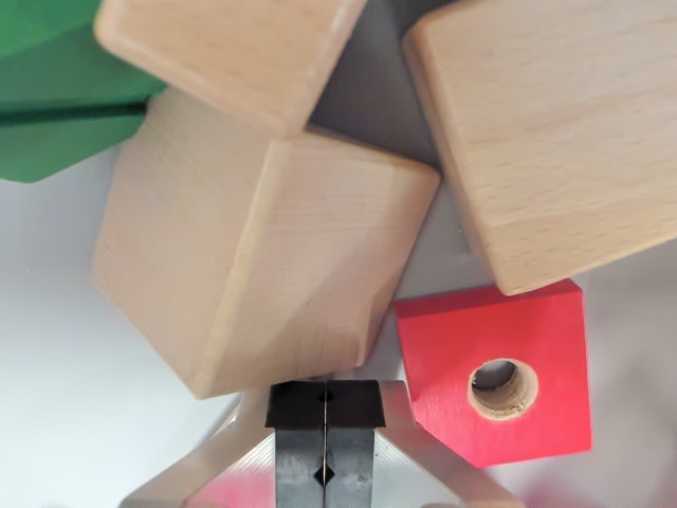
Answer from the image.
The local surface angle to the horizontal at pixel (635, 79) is 1°.
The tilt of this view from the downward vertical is 17°.
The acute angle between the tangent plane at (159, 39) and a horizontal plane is 6°.
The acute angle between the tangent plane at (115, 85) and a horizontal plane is 74°.
